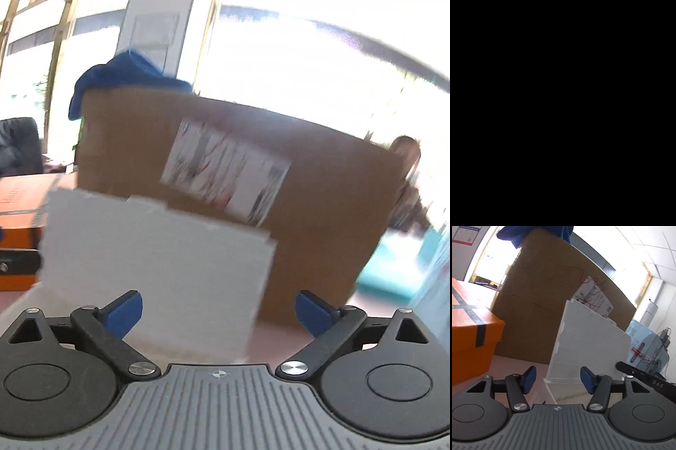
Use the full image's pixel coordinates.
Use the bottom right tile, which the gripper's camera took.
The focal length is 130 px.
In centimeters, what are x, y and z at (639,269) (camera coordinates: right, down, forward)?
(205.7, -182.3, 266.6)

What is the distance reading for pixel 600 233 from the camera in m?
2.071

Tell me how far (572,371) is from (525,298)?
15.6 cm

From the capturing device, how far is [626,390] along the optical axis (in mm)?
73

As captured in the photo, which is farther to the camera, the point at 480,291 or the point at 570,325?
the point at 480,291

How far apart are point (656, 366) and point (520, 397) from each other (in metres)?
1.182

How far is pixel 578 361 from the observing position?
16.9 cm

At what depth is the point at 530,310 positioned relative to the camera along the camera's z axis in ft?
0.798

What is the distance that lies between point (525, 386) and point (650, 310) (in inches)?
110.52

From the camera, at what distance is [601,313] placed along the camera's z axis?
12.97 inches

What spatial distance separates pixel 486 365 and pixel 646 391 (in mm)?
230

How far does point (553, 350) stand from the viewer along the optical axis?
0.481 ft

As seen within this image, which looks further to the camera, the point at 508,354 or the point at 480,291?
the point at 480,291

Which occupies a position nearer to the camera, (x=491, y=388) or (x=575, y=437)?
(x=575, y=437)

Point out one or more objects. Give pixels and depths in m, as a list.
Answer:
- orange box (452, 327): 0.100 m

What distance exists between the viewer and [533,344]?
0.950 ft

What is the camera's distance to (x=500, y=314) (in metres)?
0.218

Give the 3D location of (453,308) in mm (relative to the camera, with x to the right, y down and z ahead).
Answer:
(-155, -42, 129)
